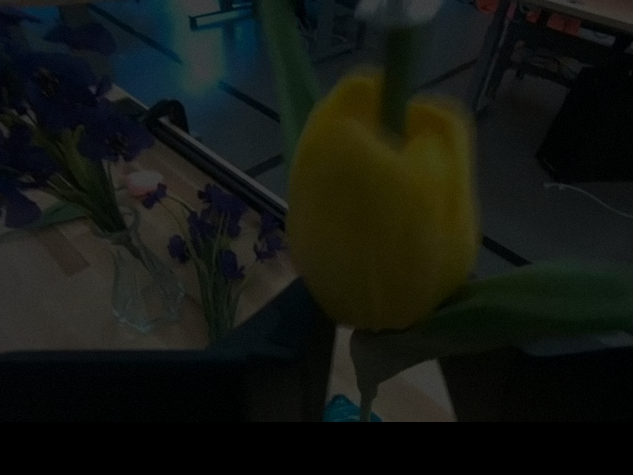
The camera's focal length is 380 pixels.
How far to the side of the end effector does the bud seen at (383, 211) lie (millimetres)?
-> 5 mm left
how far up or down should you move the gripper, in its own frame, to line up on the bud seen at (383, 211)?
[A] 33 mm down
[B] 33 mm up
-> B
